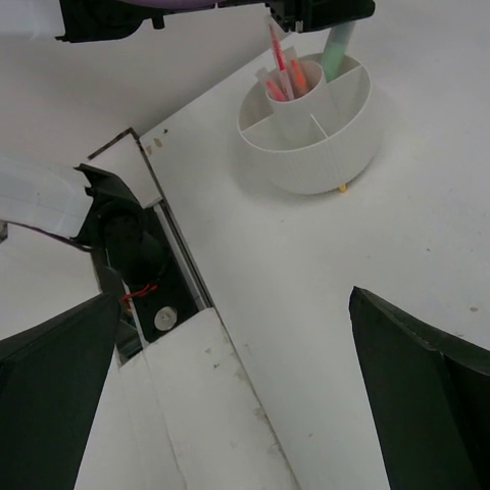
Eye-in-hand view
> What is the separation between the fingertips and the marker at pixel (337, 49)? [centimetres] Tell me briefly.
34.9 centimetres from the fingertips.
